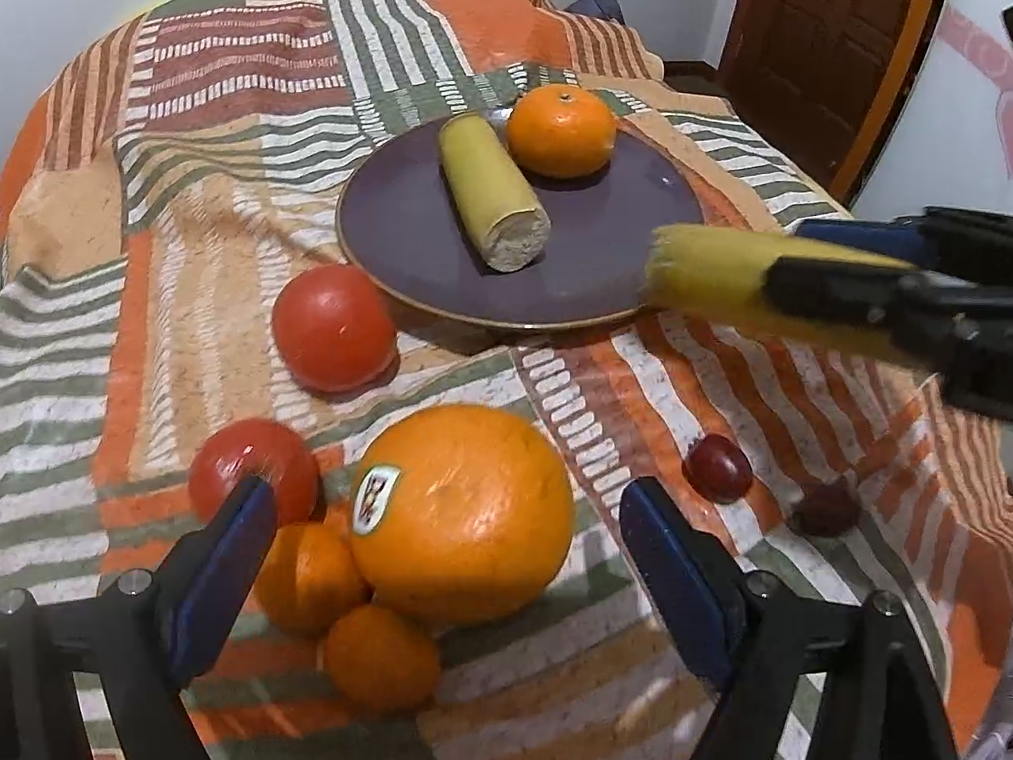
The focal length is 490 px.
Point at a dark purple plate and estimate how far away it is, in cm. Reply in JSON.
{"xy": [397, 216], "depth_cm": 24.6}
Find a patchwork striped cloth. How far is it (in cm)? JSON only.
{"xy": [176, 176], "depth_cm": 26.3}
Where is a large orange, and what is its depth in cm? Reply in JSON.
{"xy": [463, 513], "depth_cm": 11.7}
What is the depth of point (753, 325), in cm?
13.1
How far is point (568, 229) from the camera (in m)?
0.24
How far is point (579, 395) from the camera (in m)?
0.18
